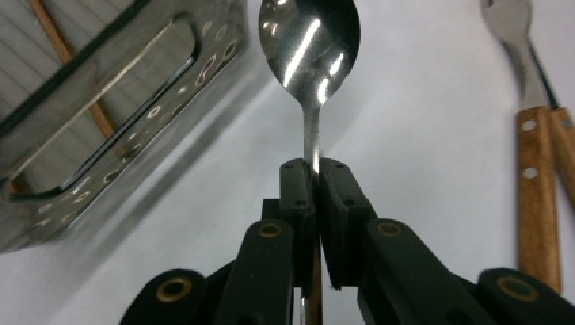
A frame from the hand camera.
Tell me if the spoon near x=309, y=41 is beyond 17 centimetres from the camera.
no
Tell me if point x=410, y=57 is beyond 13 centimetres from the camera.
yes
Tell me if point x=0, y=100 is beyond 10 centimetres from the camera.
yes
